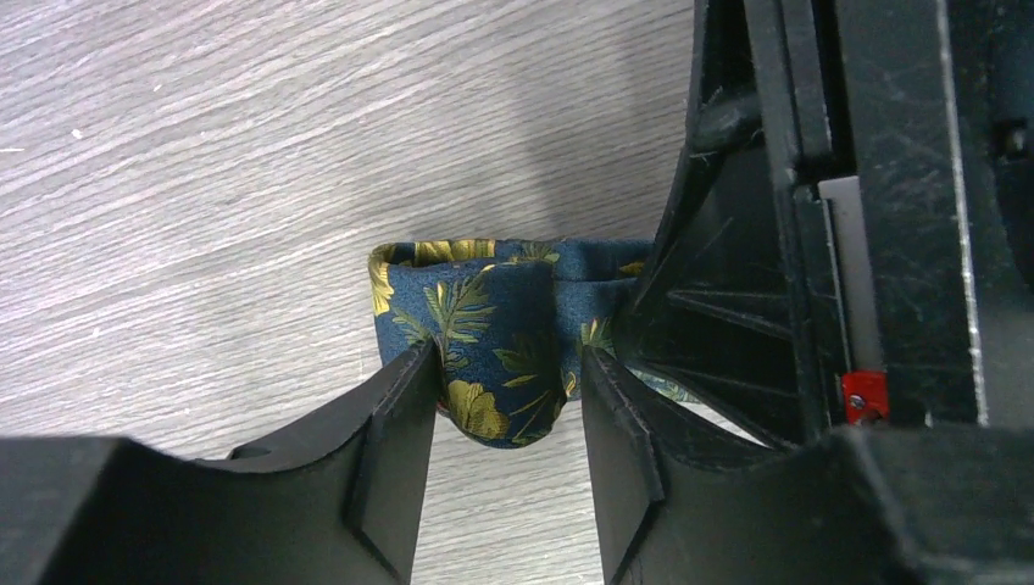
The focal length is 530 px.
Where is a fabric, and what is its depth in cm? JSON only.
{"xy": [511, 301], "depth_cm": 12.5}
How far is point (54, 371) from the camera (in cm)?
20.2
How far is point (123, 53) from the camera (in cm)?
18.1
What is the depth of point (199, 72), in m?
0.179
